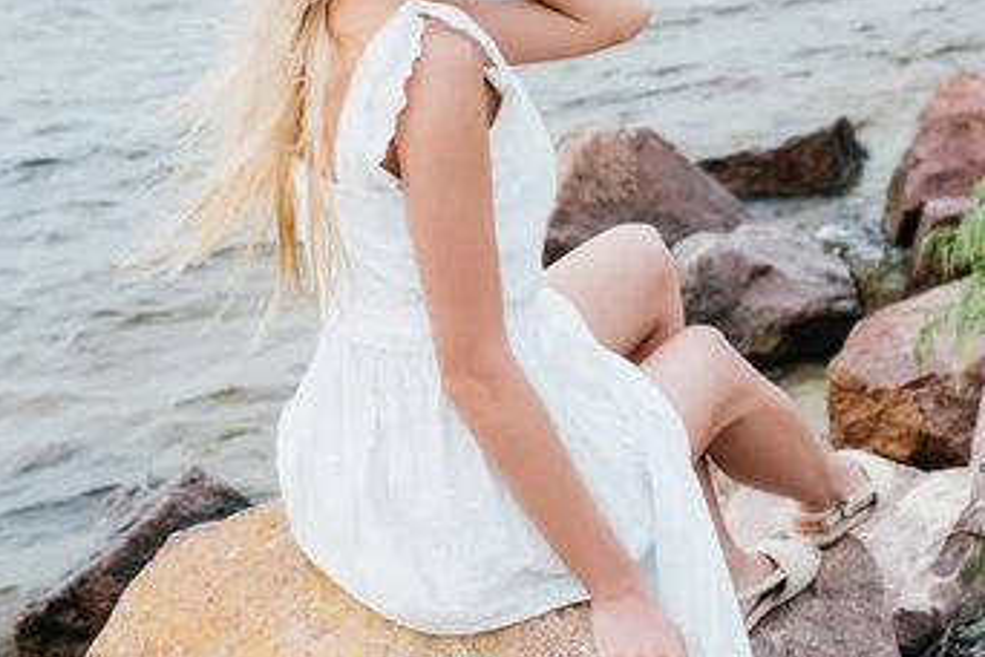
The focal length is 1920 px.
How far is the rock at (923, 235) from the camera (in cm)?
680.5
